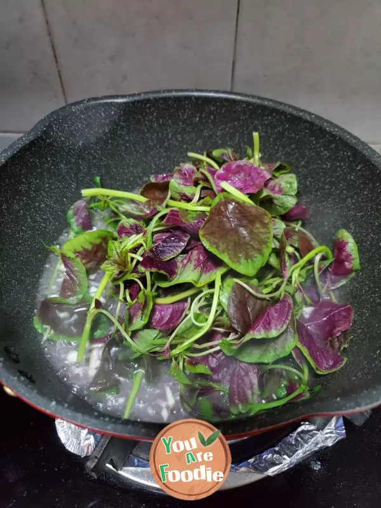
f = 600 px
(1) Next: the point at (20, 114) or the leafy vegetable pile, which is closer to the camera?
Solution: the leafy vegetable pile
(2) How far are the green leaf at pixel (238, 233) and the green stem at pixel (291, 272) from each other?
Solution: 5.7 centimeters
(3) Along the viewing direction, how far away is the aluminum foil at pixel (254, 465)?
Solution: 42.3 centimeters
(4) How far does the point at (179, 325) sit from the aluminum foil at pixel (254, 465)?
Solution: 11.3 centimeters
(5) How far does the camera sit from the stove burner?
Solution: 43.0 centimeters
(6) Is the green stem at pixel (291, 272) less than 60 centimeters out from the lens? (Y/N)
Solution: Y
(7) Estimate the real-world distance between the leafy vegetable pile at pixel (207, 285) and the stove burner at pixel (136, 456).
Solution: 13.4 centimeters
